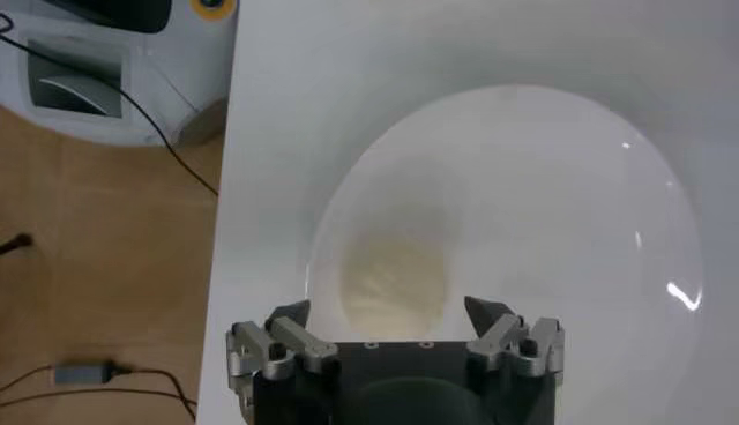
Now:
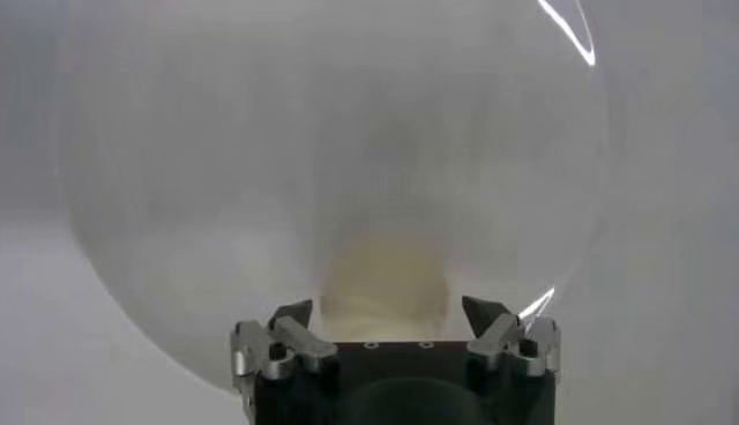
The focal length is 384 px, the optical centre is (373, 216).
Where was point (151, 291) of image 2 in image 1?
hidden
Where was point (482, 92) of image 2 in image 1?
[593, 250]
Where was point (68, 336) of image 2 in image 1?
hidden
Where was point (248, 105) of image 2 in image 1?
[420, 254]
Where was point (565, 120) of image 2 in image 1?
[662, 275]
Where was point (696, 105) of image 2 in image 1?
out of view
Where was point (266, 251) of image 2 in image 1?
hidden
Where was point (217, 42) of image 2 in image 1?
[406, 211]
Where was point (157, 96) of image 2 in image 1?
[362, 247]
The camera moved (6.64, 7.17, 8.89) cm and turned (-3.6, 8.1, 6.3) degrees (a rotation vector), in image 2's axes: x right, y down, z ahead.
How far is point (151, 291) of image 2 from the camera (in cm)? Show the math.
Same point in image 1: hidden, so can't triangulate
Depth ≈ 21.1 cm
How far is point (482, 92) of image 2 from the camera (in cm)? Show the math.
Same point in image 1: (593, 250)
Lens distortion: small
With the camera's turn undone = (593, 250) rotated by (3.6, -8.1, -6.3) degrees = (527, 205)
Parallax in y = 205 − 92 = 113 px
Pixels from centre = 205 − 216 = -11 px
Depth = (focal length × move down − pixels from centre × move ahead) / parallax = (384 × 7.17 − (-11) × 8.89) / 113 = (2753.28 − (-97.79)) / 113 = 2851.07 / 113 = 25.2 cm
